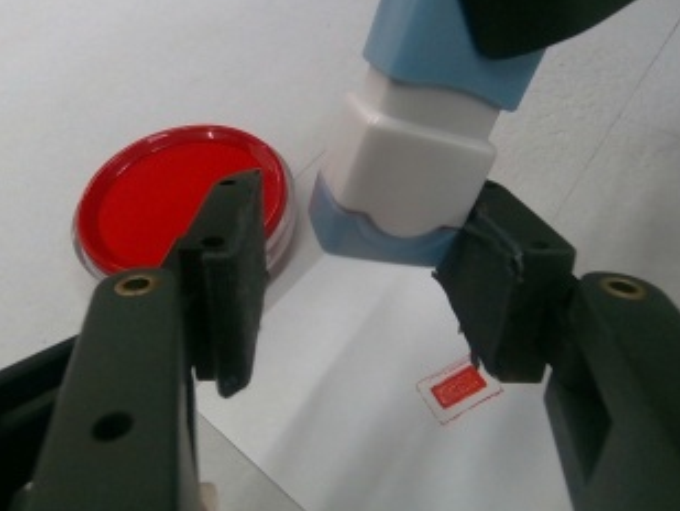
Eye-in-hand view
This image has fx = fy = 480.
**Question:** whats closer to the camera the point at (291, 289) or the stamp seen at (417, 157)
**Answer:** That would be the stamp seen at (417, 157).

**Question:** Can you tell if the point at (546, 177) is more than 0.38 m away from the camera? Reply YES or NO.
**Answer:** NO

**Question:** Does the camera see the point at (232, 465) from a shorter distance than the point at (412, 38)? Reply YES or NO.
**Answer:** NO

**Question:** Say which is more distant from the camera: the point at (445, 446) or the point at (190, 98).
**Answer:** Looks like the point at (190, 98).

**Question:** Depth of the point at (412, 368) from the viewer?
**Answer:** Estimated at 0.145 m.

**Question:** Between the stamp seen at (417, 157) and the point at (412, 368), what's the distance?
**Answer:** It's about 0.082 m.

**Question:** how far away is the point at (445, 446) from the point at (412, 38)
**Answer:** ~0.106 m

